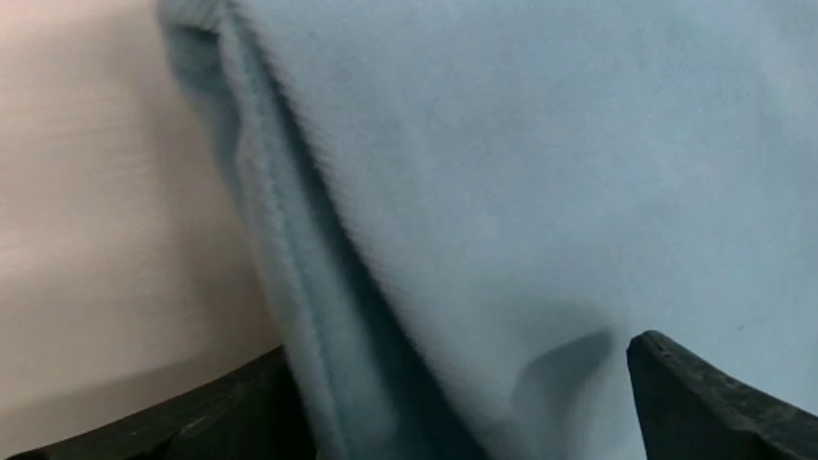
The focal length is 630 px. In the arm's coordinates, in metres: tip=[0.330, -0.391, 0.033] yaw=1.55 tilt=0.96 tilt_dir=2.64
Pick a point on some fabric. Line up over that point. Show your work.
Fabric: pixel (530, 124)
Where the gripper would land: (475, 344)
Offset right in the picture: about 0.009 m
Offset up in the picture: about 0.051 m
Picture right, in the arm's axes = (cos(yaw), sin(yaw)) = (cos(1.55), sin(1.55)) = (0.021, 1.000)
Picture up, in the arm's axes = (-sin(yaw), cos(yaw)) = (-1.000, 0.021)
Move = offset right * picture right + offset up * picture up = 0.009 * (0.021, 1.000) + 0.051 * (-1.000, 0.021) = (-0.051, 0.010) m
Target = tip + move = (0.330, -0.391) + (-0.051, 0.010) = (0.279, -0.381) m
Distance to move = sqrt((-0.051)^2 + 0.010^2) = 0.052 m
Lined up before the move (within 0.02 m)? 0.052 >= 0.02, so no
